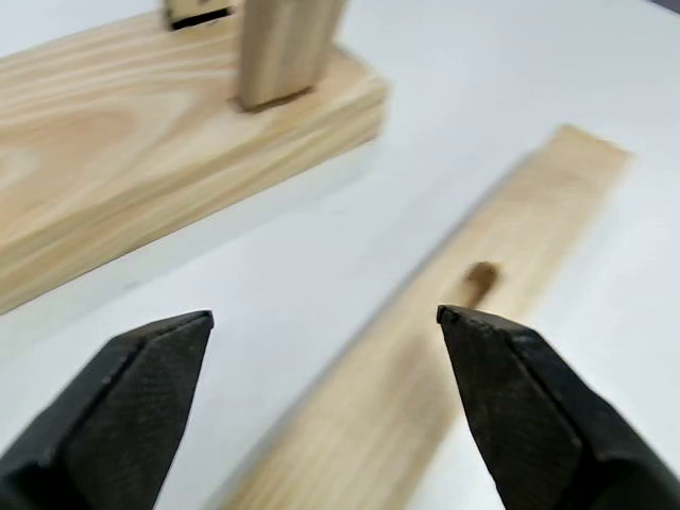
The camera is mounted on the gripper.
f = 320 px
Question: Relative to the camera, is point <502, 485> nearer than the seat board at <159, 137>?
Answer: yes

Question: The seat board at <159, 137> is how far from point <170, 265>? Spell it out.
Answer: six centimetres

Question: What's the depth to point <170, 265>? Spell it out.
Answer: fourteen centimetres

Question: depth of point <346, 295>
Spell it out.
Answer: fourteen centimetres

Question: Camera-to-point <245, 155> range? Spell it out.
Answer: fifteen centimetres

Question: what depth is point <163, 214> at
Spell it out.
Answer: fourteen centimetres

